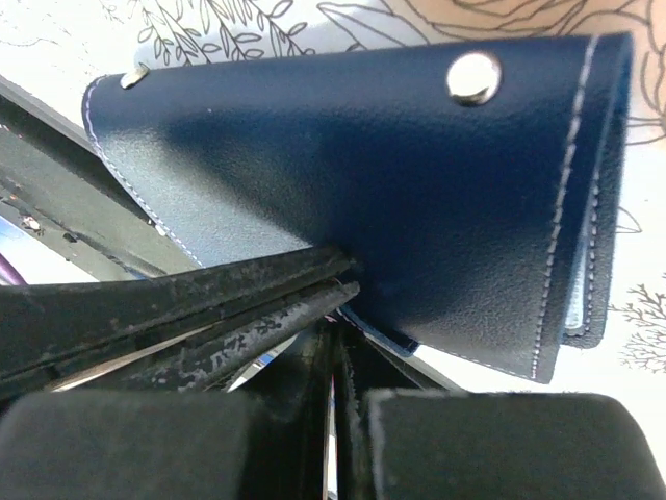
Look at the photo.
Operator: If you measured straight from point 535,213 to point 360,128 with a ruler, what would you get?
1) 2.9 cm
2) 1.6 cm
Robot: 1
Operator: Is the separation between point 464,375 and the camera under 20 cm?
1) No
2) Yes
Robot: 2
Operator: What's the distance to point 179,336 from the camera position?
1) 2.6 cm
2) 7.0 cm
3) 4.3 cm
4) 1.6 cm
Robot: 2
Operator: From the camera, how far is point 218,89?
1) 8.5 cm
2) 4.0 cm
Robot: 1
Operator: Which is the more distant of point 19,155 and point 538,332?
1) point 538,332
2) point 19,155
Robot: 2
